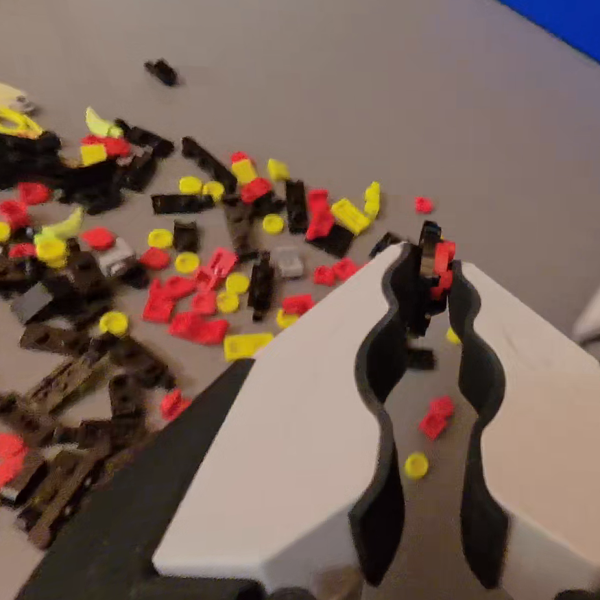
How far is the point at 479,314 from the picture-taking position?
10.3 centimetres

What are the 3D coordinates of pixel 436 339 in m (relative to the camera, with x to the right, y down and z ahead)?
(0.058, 0.016, 0.217)

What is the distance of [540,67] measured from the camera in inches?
13.87

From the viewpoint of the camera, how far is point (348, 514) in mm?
69

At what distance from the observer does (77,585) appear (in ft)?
0.23

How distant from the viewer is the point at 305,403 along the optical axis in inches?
3.50

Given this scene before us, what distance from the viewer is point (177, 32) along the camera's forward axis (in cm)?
29.4

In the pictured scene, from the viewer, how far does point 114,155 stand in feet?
0.78

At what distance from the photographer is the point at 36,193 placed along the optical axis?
225mm

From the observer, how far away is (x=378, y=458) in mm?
77
